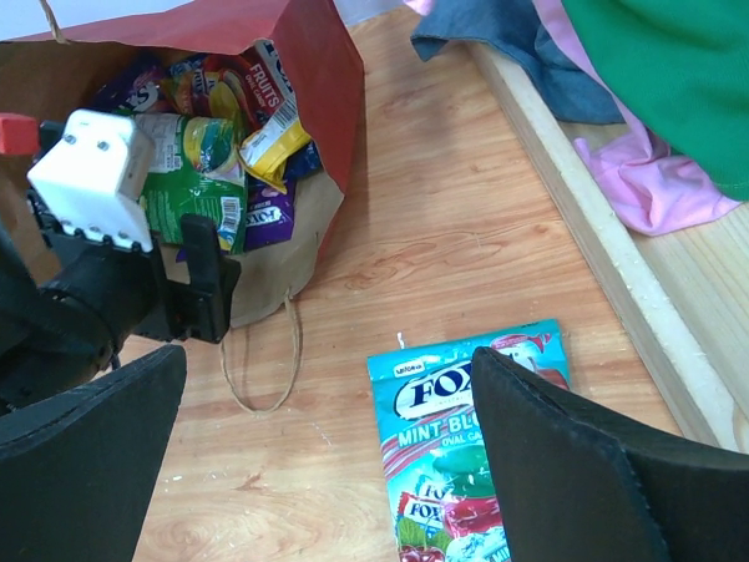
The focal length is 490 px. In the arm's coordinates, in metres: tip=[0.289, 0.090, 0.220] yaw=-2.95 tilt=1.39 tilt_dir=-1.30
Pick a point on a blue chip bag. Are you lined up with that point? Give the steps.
Blue chip bag: pixel (443, 499)
Going straight down, the gripper lands at: (457, 460)
Offset right in the image: about -0.011 m
Offset up in the image: about -0.021 m
Image right, in the arm's axes = (cos(yaw), sin(yaw)) = (cos(-2.95), sin(-2.95)) = (-0.982, -0.190)
Image up, in the arm's axes = (-sin(yaw), cos(yaw)) = (0.190, -0.982)
Move = offset right * image right + offset up * image up = -0.011 * (-0.982, -0.190) + (-0.021) * (0.190, -0.982) = (0.007, 0.023) m
Goal = tip + move = (0.289, 0.090) + (0.007, 0.023) = (0.296, 0.113) m
Distance to move = sqrt(0.007^2 + 0.023^2) = 0.024 m
Lined up (within 0.02 m)? 0.024 >= 0.02, so no
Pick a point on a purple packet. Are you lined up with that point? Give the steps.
Purple packet: pixel (271, 208)
Going straight down, the gripper lands at: (457, 460)
Offset right in the image: about -0.153 m
Offset up in the image: about 0.247 m
Image right, in the arm's axes = (cos(yaw), sin(yaw)) = (cos(-2.95), sin(-2.95)) = (-0.982, -0.190)
Image up, in the arm's axes = (-sin(yaw), cos(yaw)) = (0.190, -0.982)
Move = offset right * image right + offset up * image up = -0.153 * (-0.982, -0.190) + 0.247 * (0.190, -0.982) = (0.197, -0.213) m
Goal = tip + move = (0.289, 0.090) + (0.197, -0.213) = (0.486, -0.123) m
Distance to move = sqrt(0.197^2 + (-0.213)^2) = 0.290 m
Lined up (within 0.02 m)? 0.290 >= 0.02, so no
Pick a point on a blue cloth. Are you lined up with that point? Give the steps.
Blue cloth: pixel (509, 25)
Going straight down, the gripper lands at: (457, 460)
Offset right in the image: about 0.089 m
Offset up in the image: about 0.316 m
Image right, in the arm's axes = (cos(yaw), sin(yaw)) = (cos(-2.95), sin(-2.95)) = (-0.982, -0.190)
Image up, in the arm's axes = (-sin(yaw), cos(yaw)) = (0.190, -0.982)
Move = offset right * image right + offset up * image up = 0.089 * (-0.982, -0.190) + 0.316 * (0.190, -0.982) = (-0.027, -0.327) m
Goal = tip + move = (0.289, 0.090) + (-0.027, -0.327) = (0.262, -0.237) m
Distance to move = sqrt((-0.027)^2 + (-0.327)^2) = 0.328 m
Lined up (within 0.02 m)? 0.328 >= 0.02, so no
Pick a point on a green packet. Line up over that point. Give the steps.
Green packet: pixel (196, 175)
Going straight down, the gripper lands at: (457, 460)
Offset right in the image: about -0.205 m
Offset up in the image: about 0.266 m
Image right, in the arm's axes = (cos(yaw), sin(yaw)) = (cos(-2.95), sin(-2.95)) = (-0.982, -0.190)
Image up, in the arm's axes = (-sin(yaw), cos(yaw)) = (0.190, -0.982)
Move = offset right * image right + offset up * image up = -0.205 * (-0.982, -0.190) + 0.266 * (0.190, -0.982) = (0.252, -0.222) m
Goal = tip + move = (0.289, 0.090) + (0.252, -0.222) = (0.541, -0.132) m
Distance to move = sqrt(0.252^2 + (-0.222)^2) = 0.336 m
Already lined up (within 0.02 m)? 0.336 >= 0.02, so no
